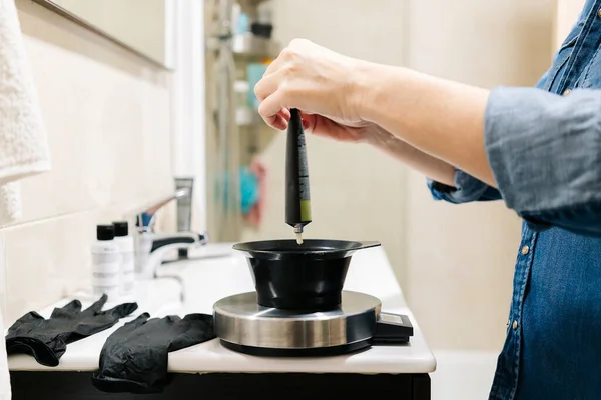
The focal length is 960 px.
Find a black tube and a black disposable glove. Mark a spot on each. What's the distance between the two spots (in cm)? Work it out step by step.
Black tube: pixel (296, 176), depth ≈ 100.4 cm
Black disposable glove: pixel (61, 329), depth ≈ 105.5 cm
Gap in the image plane ≈ 30.8 cm
Depth gap = 105.5 − 100.4 = 5.1 cm
Total distance = √(gap in the image plane² + depth gap²) = √(30.8² + 5.1²) = 31.2 cm
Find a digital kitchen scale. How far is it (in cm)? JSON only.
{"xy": [308, 327], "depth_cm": 96.2}
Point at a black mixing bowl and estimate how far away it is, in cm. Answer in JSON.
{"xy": [301, 272], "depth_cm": 98.4}
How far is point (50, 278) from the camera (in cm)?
124.8
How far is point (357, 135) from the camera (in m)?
1.136
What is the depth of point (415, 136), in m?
0.857
